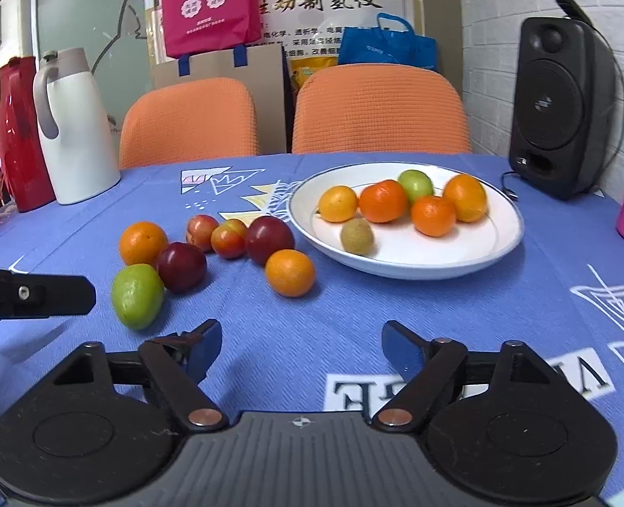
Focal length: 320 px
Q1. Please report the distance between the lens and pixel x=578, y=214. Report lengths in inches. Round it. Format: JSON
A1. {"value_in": 12}

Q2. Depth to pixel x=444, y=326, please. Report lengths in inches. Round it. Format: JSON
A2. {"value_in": 7}

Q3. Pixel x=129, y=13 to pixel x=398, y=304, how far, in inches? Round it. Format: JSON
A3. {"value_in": 55}

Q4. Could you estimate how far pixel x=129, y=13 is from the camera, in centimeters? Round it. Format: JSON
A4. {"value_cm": 86}

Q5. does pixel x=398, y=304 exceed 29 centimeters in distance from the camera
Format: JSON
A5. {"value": false}

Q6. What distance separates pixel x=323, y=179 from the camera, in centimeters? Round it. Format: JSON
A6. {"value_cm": 32}

